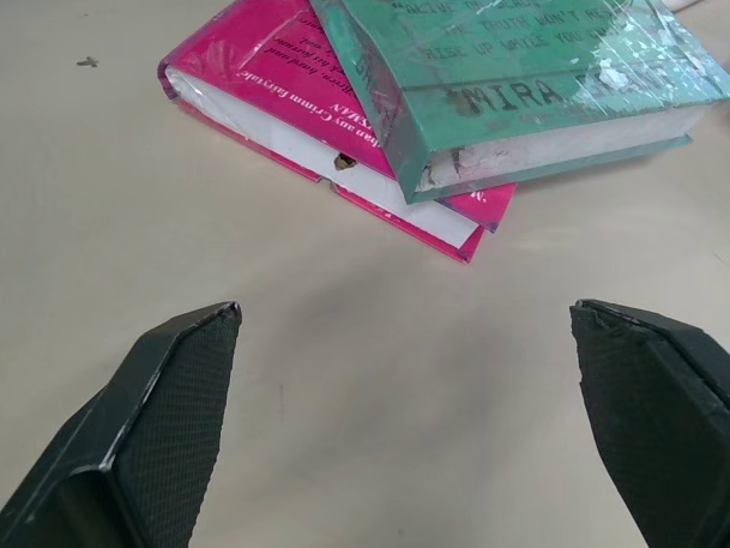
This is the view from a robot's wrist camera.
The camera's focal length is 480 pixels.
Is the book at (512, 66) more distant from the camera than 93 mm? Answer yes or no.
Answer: yes
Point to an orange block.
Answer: I can't tell, because I don't see any orange block.
